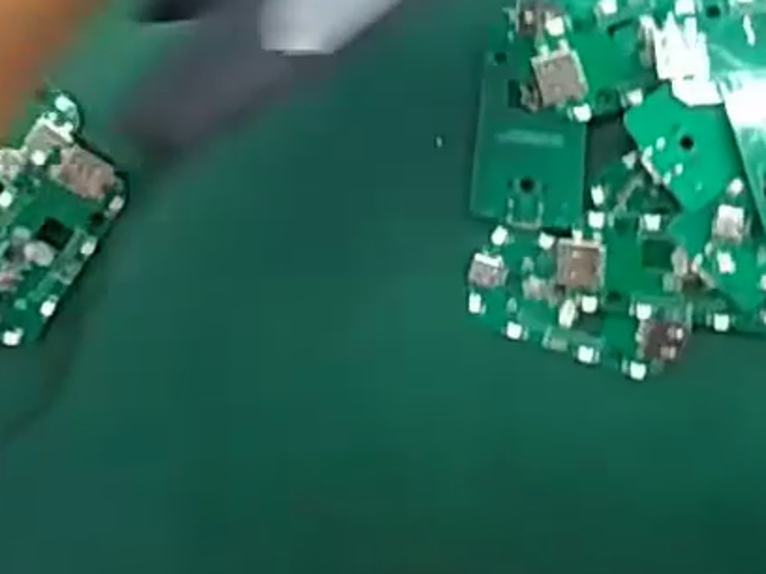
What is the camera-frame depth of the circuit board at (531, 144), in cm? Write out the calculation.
Edge pixels: (516, 39), (496, 226)
Physical size across the view ≈ 5.3 cm
Size in the image = √((516 − 496)² + (226 − 39)²) = 188 px
Focal length ≈ 1060 px
Depth = focal length × physical size ÷ size in the image = 1060 × 5.3 ÷ 188 = 29.9 cm
